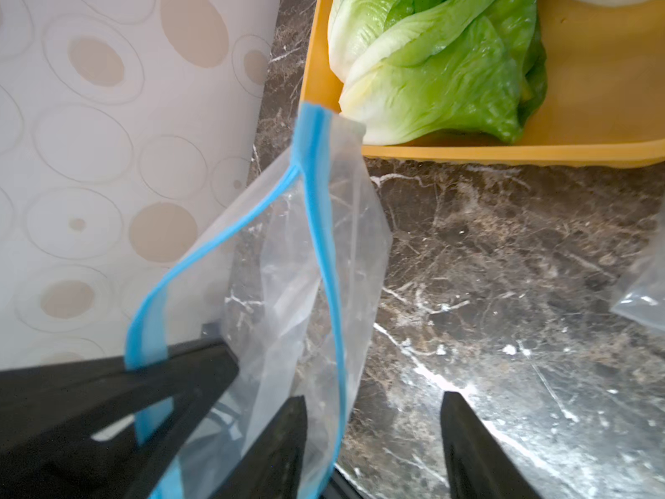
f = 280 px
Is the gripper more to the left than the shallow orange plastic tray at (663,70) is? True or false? true
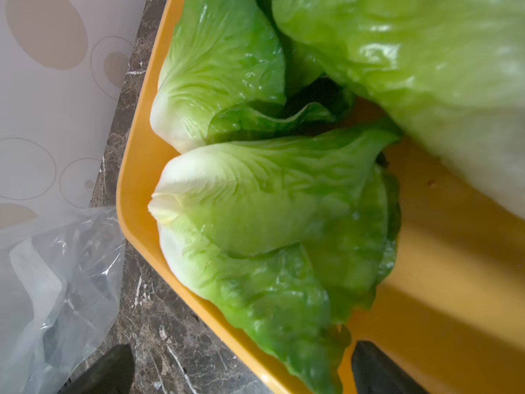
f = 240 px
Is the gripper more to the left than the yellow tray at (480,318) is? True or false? true
